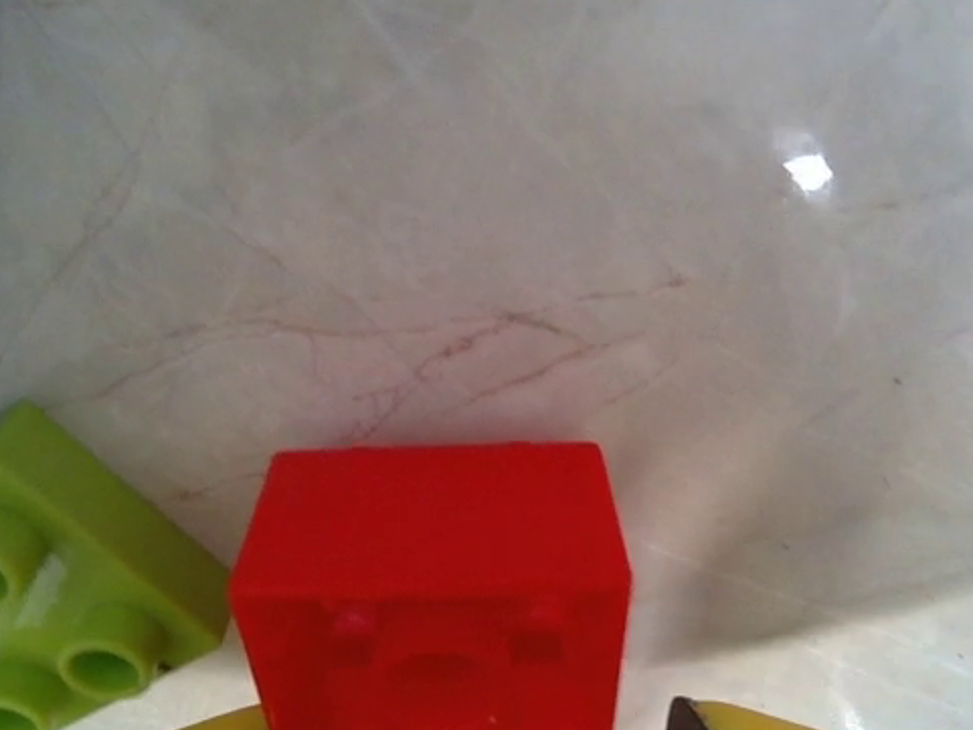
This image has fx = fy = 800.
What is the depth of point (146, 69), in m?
0.060
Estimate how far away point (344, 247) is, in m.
0.069
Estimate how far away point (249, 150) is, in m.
0.064
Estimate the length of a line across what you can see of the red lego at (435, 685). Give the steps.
Real size ≈ 3.1 cm
Endpoints: (257, 685), (615, 685)
Size in pixels = 615 - 257 = 358 px
